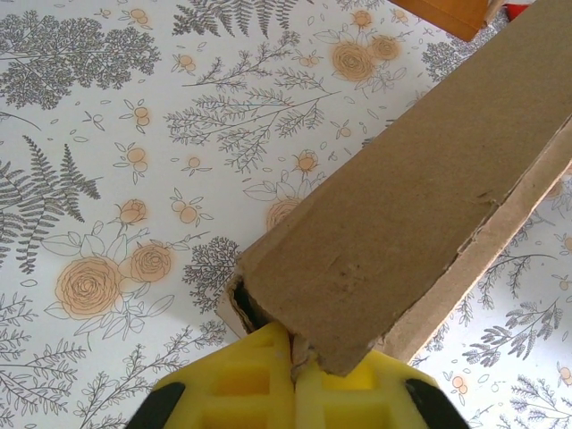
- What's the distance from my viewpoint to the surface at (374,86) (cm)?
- Approximately 32.7 cm.
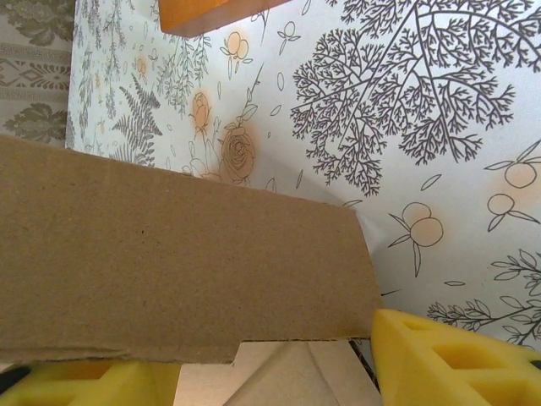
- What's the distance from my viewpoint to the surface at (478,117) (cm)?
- Approximately 9.0 cm.
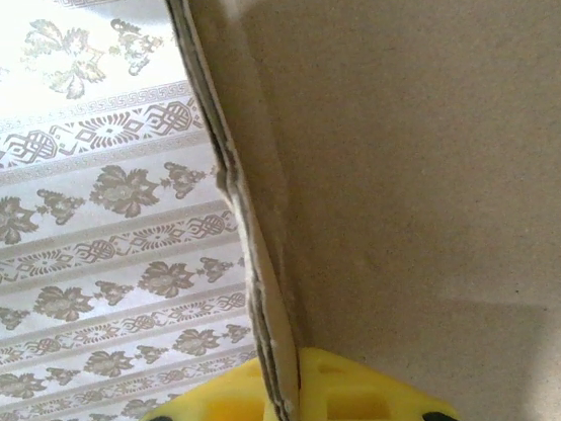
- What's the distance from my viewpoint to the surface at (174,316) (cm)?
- Approximately 56.6 cm.
